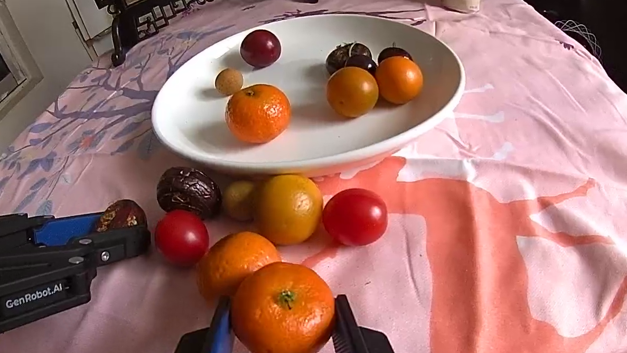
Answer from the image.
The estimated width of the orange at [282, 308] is 3.5 cm.
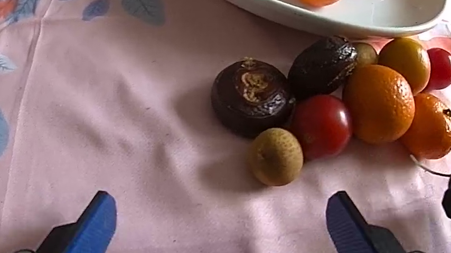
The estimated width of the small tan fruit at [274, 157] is 2.4 cm.
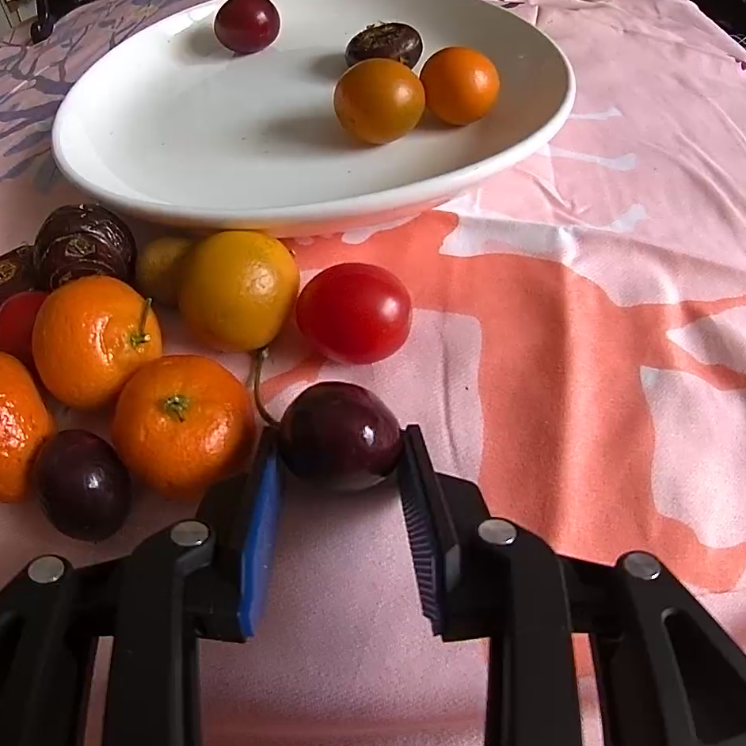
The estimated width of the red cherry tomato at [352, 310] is 3.2 cm.
